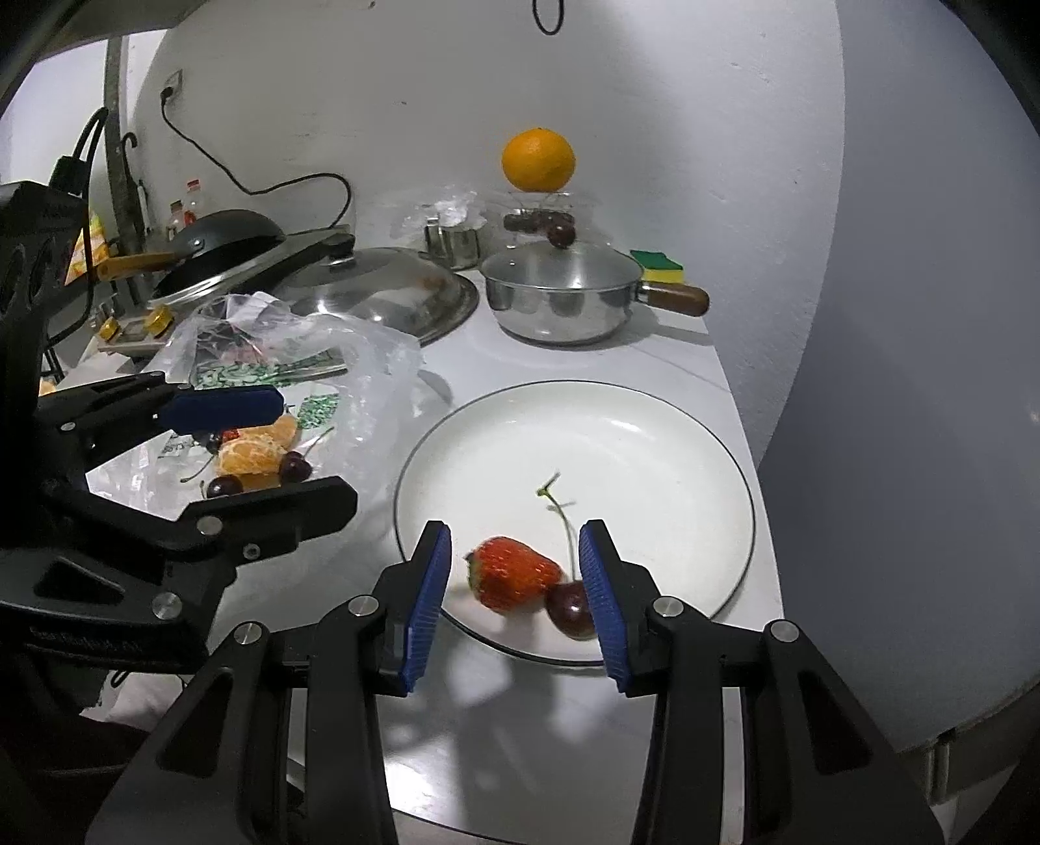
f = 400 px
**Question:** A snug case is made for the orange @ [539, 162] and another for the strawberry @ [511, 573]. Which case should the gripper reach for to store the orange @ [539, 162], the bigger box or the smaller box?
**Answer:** the bigger box

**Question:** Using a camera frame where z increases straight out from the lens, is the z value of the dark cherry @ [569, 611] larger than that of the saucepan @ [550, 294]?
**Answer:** no

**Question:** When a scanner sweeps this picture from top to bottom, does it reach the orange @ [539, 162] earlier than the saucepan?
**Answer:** yes

